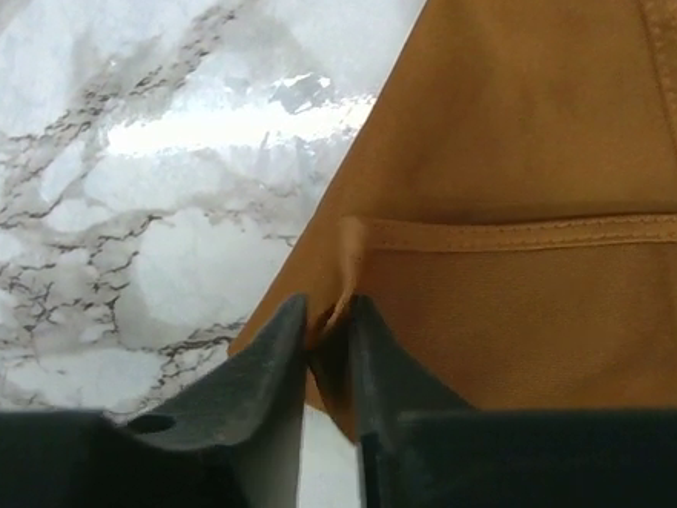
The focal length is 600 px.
Comparing pixel x=604, y=269 with pixel x=166, y=211, the nearer to the camera is pixel x=604, y=269.
Along the camera's viewing axis, pixel x=601, y=204 is 0.172 m out.
The range from the camera to pixel x=22, y=82 is 0.223 m.
